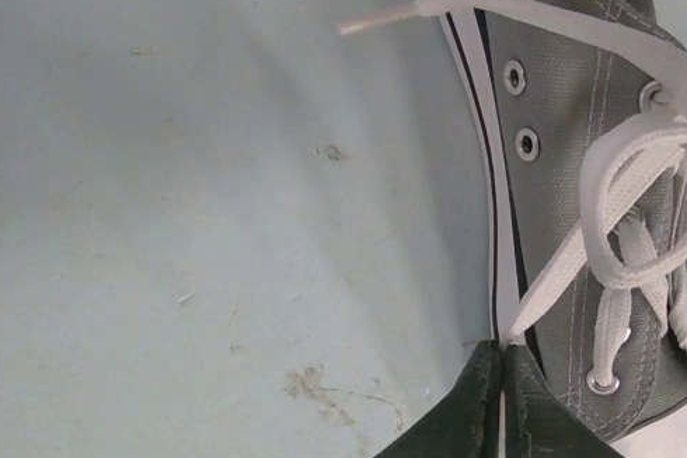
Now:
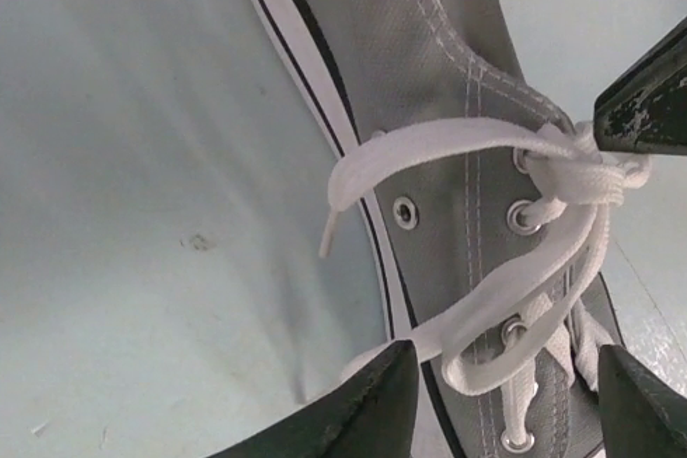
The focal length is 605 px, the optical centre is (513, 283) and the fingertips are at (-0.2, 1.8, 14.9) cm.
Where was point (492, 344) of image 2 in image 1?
[590, 283]
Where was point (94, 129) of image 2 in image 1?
[256, 36]
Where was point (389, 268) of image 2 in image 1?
[501, 201]
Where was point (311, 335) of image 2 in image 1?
[419, 254]
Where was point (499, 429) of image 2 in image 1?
[587, 368]
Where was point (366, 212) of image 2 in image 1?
[487, 145]
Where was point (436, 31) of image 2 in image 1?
out of view
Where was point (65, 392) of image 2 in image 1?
[207, 271]
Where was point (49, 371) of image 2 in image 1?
[196, 251]
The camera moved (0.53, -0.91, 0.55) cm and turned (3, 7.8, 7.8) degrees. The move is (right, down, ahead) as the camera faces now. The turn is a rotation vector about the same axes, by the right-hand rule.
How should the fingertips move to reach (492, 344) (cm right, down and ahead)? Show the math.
Match in image 1: (590, 283)
Lens distortion: small
Without the rotation = (590, 283) rotated by (-3, -7.8, -7.8) degrees = (509, 310)
Shift in y = 310 - 344 = -34 px
Pixels from centre = 310 - 283 = 27 px
Depth = (focal length * move down - pixels from centre * move ahead) / shift = (605 * (-0.91) - 27 * 0.55) / (-34) = (-550.55 - 14.85) / (-34) = -565.4 / (-34) = 16.6 cm
Right of the camera = (x - centre x) * depth / focal length = (492 - 513) * 16.6 / 605 = -0.6 cm
Down from the camera = (y - centre y) * depth / focal length = (344 - 283) * 16.6 / 605 = 1.7 cm
From the fingertips = (right, down, depth) - fingertips = (-0.6, 1.7, 16.6) - (-0.2, 1.8, 14.9) = (-0.4, -0.1, 1.7) cm
Between the fingers? maybe
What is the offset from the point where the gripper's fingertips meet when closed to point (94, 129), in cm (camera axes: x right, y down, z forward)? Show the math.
Match in image 1: (256, 36)
Lens distortion: too large to triangulate
Depth ≈ 14.9 cm
Right of the camera ≈ -10.5 cm
Down from the camera ≈ -3.8 cm
From the fingertips = (right, down, depth) - fingertips = (-10.5, -3.8, 14.9) - (-0.2, 1.8, 14.9) = (-10.3, -5.6, 0.0) cm
Between the fingers? no
